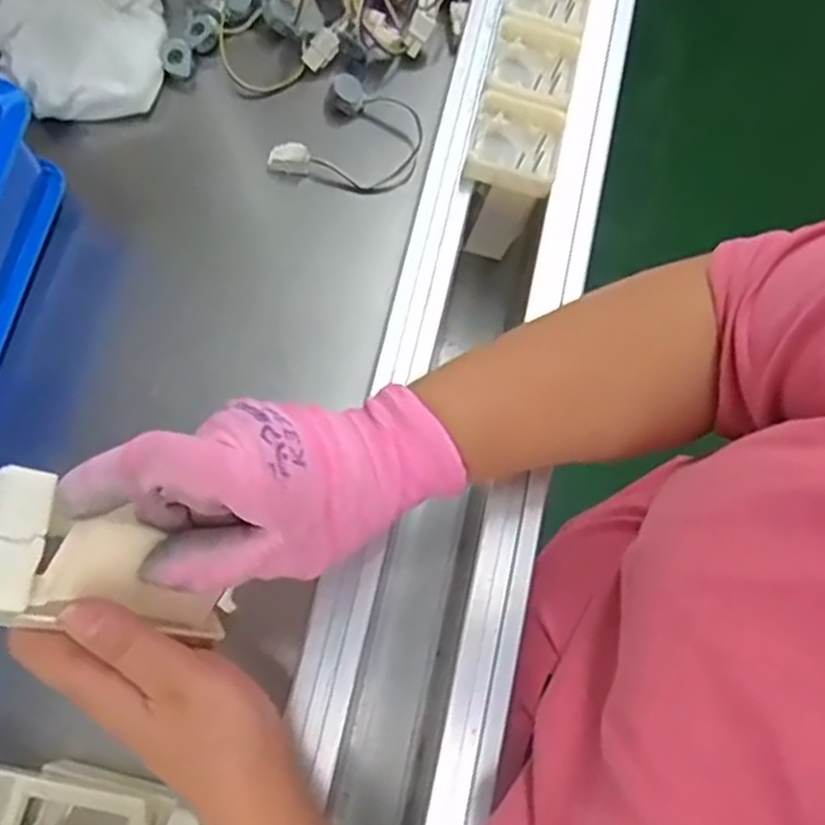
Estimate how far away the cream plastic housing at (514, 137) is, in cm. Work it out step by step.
Edges: (527, 100), (504, 188)
Actual size ≈ 5.3 cm
Apparent size = √((527 − 504)² + (188 − 100)²) = 91 px
Focal length ≈ 780 px
Depth = focal length × actual size ÷ apparent size = 780 × 5.3 ÷ 91 = 45.4 cm
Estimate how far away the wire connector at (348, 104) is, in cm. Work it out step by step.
Edges: (268, 169), (421, 124)
Actual size ≈ 12.4 cm
Apparent size = √((421 − 268)² + (169 − 124)²) = 159 px
Depth = focal length × actual size ÷ apparent size = 780 × 12.4 ÷ 159 = 60.8 cm
